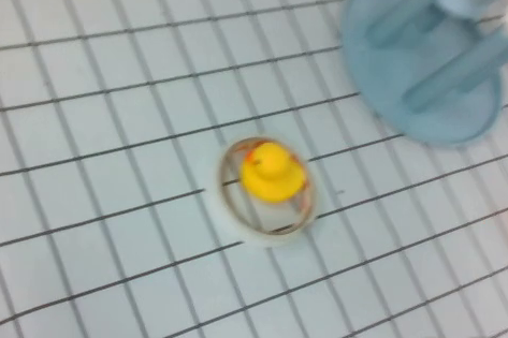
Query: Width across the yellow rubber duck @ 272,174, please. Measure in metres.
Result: About 0.048 m, judging by the image.
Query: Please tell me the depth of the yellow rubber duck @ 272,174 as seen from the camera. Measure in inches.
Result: Close to 19.0 in.
